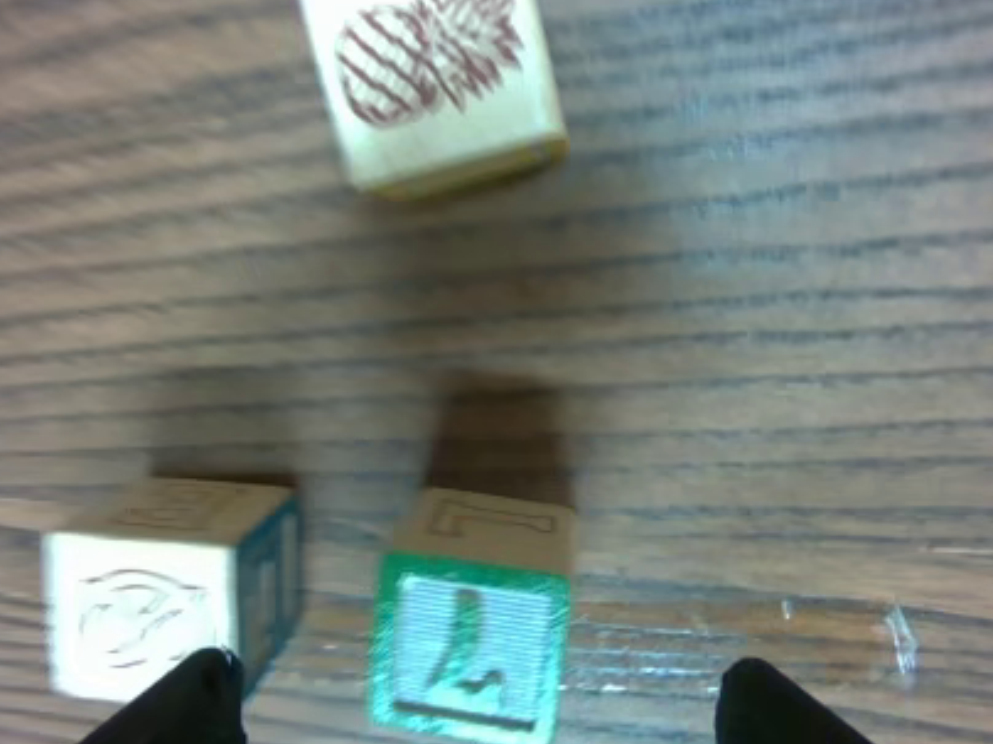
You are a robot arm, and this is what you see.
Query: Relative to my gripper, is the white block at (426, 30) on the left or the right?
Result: left
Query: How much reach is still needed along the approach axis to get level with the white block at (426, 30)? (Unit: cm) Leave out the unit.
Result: 4.1
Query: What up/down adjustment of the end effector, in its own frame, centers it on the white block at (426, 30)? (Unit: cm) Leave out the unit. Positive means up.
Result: 7.2
